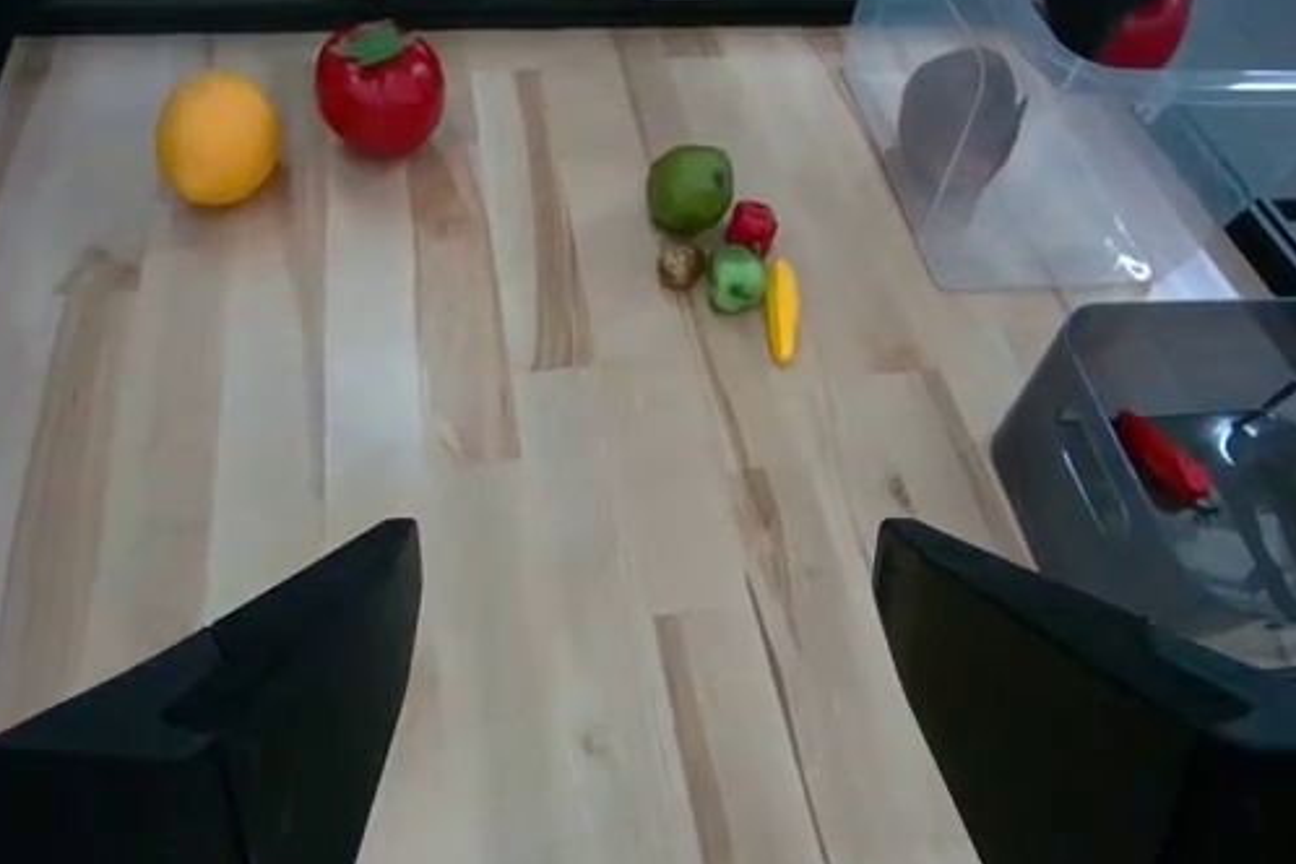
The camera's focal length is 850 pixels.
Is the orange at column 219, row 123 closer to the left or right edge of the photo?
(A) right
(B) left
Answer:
(B) left
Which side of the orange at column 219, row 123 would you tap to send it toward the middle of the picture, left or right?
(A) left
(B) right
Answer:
(A) left
